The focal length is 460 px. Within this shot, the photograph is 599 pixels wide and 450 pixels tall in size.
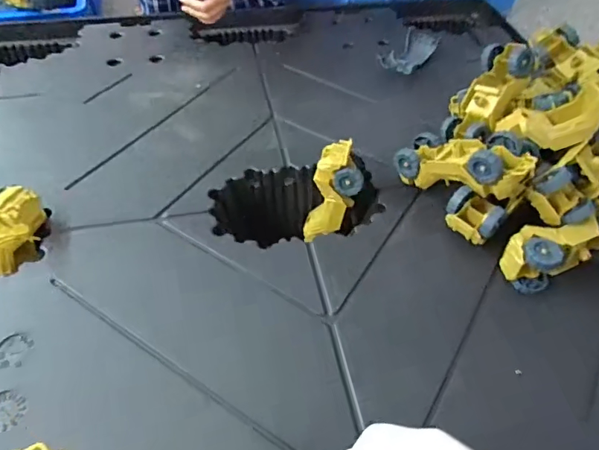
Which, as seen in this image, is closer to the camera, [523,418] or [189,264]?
[523,418]

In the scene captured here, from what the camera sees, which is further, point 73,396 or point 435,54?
point 435,54

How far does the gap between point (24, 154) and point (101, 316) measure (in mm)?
298

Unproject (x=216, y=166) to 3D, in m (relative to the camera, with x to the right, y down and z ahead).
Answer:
(-0.117, -0.082, 0.651)

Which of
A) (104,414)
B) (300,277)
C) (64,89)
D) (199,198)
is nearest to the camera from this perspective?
(104,414)

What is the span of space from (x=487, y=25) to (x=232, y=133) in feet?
2.03

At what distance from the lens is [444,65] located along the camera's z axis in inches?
30.70

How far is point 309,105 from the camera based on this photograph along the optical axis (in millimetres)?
745

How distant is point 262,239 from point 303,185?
99 millimetres

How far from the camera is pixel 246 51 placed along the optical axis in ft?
2.73

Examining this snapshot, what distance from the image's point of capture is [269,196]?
66.3cm

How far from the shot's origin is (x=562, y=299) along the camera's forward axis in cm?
51.3

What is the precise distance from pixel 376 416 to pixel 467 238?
0.799 ft

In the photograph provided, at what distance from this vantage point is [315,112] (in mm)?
735

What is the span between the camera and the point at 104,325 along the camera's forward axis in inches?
19.29

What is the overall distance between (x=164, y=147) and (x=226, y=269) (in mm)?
234

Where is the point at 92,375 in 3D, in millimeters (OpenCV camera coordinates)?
(-203, 148, 458)

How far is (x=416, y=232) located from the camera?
58.1 centimetres

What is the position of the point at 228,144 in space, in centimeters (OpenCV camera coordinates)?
(-10.4, -11.9, 68.2)

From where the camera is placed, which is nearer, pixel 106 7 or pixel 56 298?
pixel 56 298

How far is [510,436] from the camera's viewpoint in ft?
1.41

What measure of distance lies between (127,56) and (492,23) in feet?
2.38

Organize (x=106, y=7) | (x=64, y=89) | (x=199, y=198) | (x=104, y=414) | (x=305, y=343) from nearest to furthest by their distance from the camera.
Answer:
(x=104, y=414)
(x=305, y=343)
(x=199, y=198)
(x=64, y=89)
(x=106, y=7)
